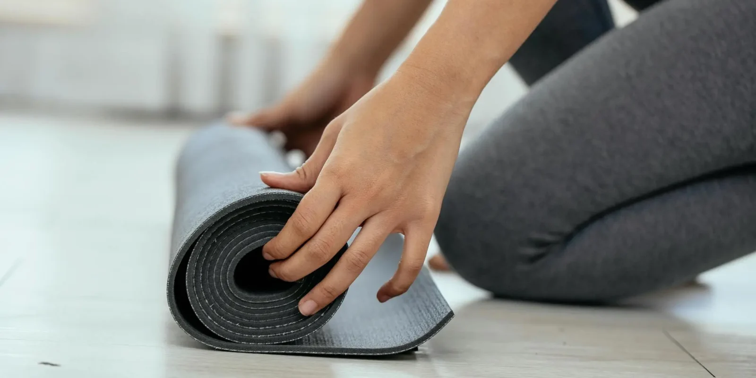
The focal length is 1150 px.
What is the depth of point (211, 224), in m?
0.65
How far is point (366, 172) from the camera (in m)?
0.64
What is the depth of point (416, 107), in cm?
66.3
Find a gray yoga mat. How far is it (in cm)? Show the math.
Pixel: (240, 271)
Endpoints: (177, 196), (404, 351)
Size in pixels = √((404 − 177)² + (351 − 196)²) = 275 px
Real size ≈ 16.0 cm
Depth = focal length × real size ÷ size in pixels = 1150 × 16.0 ÷ 275 = 66.9 cm
